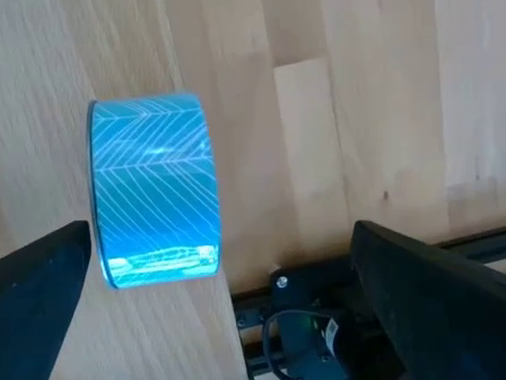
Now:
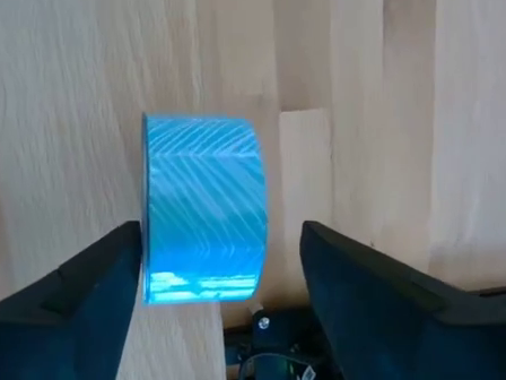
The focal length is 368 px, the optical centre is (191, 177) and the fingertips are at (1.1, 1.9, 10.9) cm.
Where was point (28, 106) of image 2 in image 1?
[4, 86]
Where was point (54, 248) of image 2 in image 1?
[51, 221]
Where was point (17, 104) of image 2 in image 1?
out of view
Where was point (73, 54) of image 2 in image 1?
[41, 29]
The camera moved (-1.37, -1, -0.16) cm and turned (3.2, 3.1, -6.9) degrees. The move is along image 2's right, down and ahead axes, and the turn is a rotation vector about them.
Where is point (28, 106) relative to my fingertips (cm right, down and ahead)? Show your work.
Same point in image 1: (4, 86)
Lens distortion: small
Corrected for the turn = (4, 86) rotated by (-3.2, -3.1, 6.9) degrees = (-7, 82)
Disparity in x = -7 - 28 = -35 px
Pixels from centre = -7 - 191 = -198 px
Depth = (focal length · move right - pixels from centre · move ahead) / disparity = (368 · (-1.37) - (-198) · (-0.16)) / (-35) = (-504.16 - 31.68) / (-35) = -535.84 / (-35) = 15.3 cm
Right of the camera = (x - centre x) · depth / focal length = (28 - 191) · 15.3 / 368 = -6.8 cm
Down from the camera = (y - centre y) · depth / focal length = (106 - 177) · 15.3 / 368 = -3.0 cm
Offset = (right, down, depth) - fingertips = (-6.8, -3.0, 15.3) - (1.1, 1.9, 10.9) = (-7.9, -4.9, 4.4) cm
Would closing now pinch that exact spot? no
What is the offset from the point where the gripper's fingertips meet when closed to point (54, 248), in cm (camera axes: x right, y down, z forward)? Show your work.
Same point in image 1: (51, 221)
Lens distortion: small
Corrected for the turn = (51, 221) rotated by (-3.2, -3.1, 6.9) degrees = (21, 224)
Disparity in x = 21 - 54 = -33 px
Pixels from centre = 21 - 191 = -170 px
Depth = (focal length · move right - pixels from centre · move ahead) / disparity = (368 · (-1.37) - (-170) · (-0.16)) / (-33) = (-504.16 - 27.2) / (-33) = -531.36 / (-33) = 16.1 cm
Right of the camera = (x - centre x) · depth / focal length = (54 - 191) · 16.1 / 368 = -6.0 cm
Down from the camera = (y - centre y) · depth / focal length = (248 - 177) · 16.1 / 368 = 3.1 cm
Offset = (right, down, depth) - fingertips = (-6.0, 3.1, 16.1) - (1.1, 1.9, 10.9) = (-7.1, 1.2, 5.2) cm
Would closing now pinch that exact spot? no
